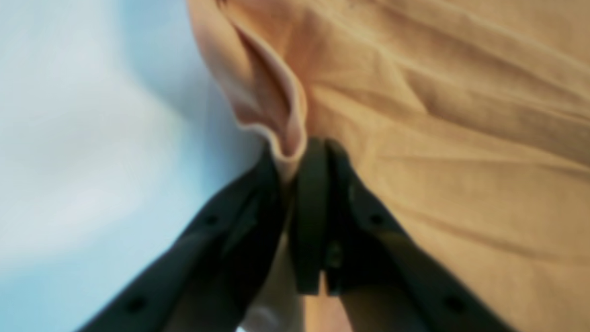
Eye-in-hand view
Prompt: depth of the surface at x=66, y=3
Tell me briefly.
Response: 135 millimeters or so.

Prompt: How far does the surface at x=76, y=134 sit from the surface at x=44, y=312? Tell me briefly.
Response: I get 66 millimeters.

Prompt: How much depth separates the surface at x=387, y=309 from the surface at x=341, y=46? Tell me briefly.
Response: Just about 64 millimeters.

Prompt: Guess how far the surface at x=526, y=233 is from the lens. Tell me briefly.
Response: It's about 157 millimeters away.

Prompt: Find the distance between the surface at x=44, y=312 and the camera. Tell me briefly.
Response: Estimated at 130 millimeters.

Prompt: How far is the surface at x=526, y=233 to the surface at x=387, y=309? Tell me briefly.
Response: Best guess: 117 millimeters.

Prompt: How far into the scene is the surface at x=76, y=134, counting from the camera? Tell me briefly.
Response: 137 millimeters from the camera.

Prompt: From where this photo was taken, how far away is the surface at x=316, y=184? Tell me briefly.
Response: It's roughly 98 millimeters from the lens.

